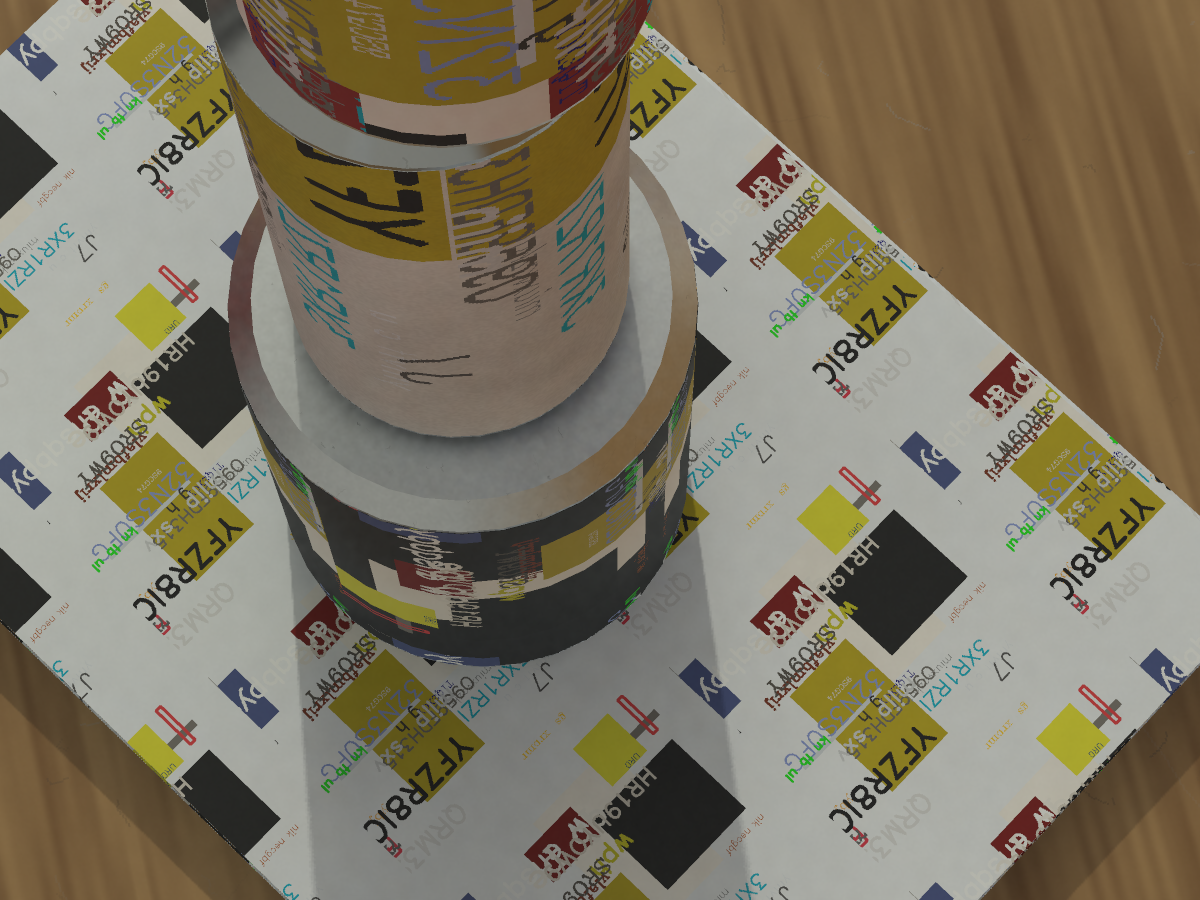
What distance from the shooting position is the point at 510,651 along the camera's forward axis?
0.692 meters

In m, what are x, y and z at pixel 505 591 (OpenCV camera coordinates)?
(-0.016, 0.023, 0.647)

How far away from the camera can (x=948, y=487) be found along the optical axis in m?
0.716

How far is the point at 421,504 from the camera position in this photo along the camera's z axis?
1.979ft

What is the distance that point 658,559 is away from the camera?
0.699 metres

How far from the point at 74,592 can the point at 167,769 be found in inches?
1.47

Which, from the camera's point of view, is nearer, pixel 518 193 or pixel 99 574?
pixel 518 193

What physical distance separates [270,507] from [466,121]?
26.2cm

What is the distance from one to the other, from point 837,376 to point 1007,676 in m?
0.064

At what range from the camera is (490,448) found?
1.984ft

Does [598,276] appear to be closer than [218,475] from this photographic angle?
Yes

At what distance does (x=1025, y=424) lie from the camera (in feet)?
2.359

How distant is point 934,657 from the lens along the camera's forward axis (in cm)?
70.8

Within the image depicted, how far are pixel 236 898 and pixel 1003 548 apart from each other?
0.153m

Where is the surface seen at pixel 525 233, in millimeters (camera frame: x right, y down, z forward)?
(-10, -28, 514)

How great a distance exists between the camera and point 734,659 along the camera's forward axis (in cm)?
70.8

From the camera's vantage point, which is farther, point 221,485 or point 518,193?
point 221,485

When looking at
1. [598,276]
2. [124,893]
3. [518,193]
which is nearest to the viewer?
[518,193]

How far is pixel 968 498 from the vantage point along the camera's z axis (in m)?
0.716

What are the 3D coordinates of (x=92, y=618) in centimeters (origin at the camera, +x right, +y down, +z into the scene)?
(-9.2, 3.1, 71.1)

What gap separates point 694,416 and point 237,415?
0.084 meters

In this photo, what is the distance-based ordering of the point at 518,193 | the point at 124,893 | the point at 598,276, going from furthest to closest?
the point at 124,893
the point at 598,276
the point at 518,193

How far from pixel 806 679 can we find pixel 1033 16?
140mm
